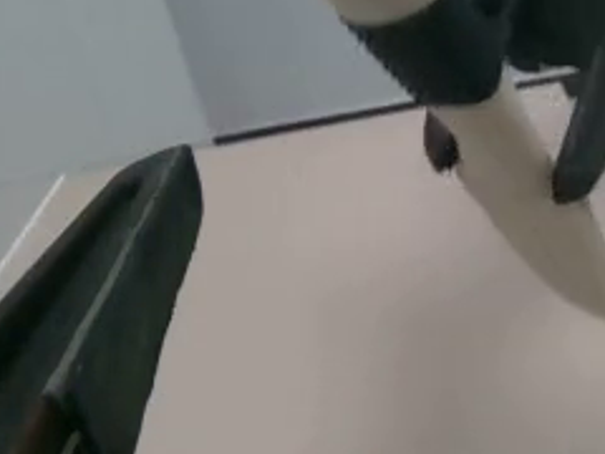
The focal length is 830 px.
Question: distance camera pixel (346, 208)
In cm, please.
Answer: 80.5 centimeters

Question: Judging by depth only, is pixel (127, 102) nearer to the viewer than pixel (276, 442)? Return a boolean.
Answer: false

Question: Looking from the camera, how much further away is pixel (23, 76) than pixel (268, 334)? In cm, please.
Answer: 34.9 centimeters

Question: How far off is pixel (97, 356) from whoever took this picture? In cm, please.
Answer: 9.6 centimeters

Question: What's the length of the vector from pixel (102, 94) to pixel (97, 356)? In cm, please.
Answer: 116.8 centimeters

